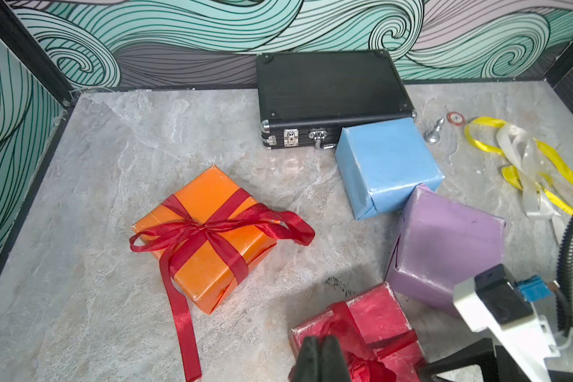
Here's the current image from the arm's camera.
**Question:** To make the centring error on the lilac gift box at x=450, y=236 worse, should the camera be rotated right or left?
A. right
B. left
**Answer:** B. left

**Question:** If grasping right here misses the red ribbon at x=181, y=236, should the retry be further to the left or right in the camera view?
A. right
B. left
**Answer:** B. left

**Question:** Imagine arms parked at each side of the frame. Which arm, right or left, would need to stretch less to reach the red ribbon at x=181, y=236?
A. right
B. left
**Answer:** B. left

